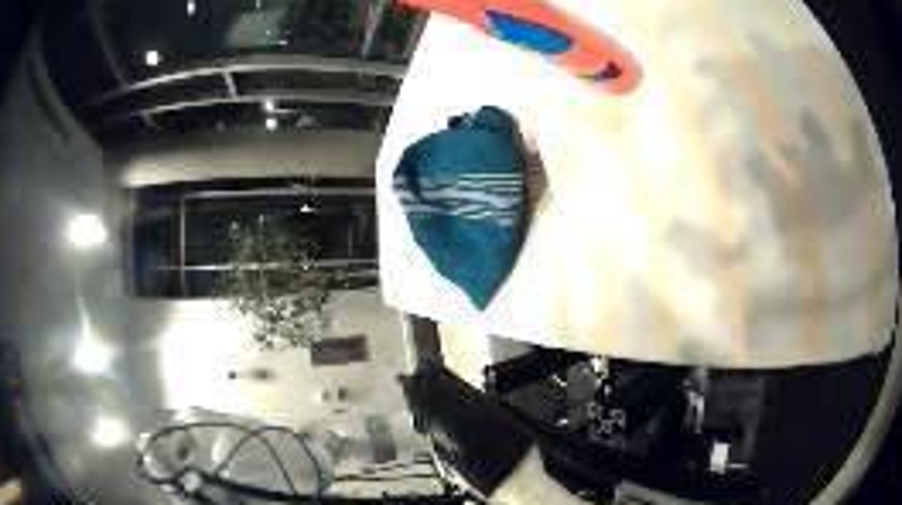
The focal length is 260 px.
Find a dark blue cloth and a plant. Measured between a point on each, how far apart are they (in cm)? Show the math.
Dark blue cloth: at (459, 179), depth ~ 33.9 cm
Plant: at (275, 284), depth ~ 196.9 cm
Offset in the image plane ~ 169.5 cm
Depth offset = 196.9 - 33.9 = 163.0 cm
Straight-line distance = sqrt(offset in the image plane**2 + depth offset**2) = sqrt(169.5**2 + 163.0**2) = 235.2 cm
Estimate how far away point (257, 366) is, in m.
2.25
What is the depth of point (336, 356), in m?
2.69
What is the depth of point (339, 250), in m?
3.21
